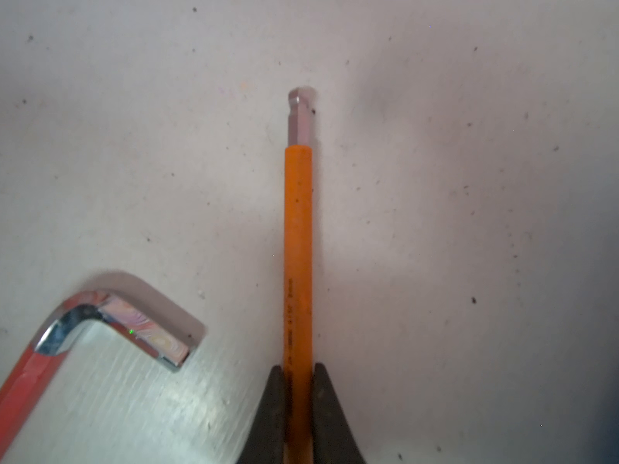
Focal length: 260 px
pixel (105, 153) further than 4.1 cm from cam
yes
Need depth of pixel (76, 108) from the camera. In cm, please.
~10.0 cm
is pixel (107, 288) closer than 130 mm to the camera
yes
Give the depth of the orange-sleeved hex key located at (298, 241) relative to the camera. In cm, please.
~9.2 cm
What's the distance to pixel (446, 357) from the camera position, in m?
~0.102 m
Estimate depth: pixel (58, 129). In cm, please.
~9.9 cm
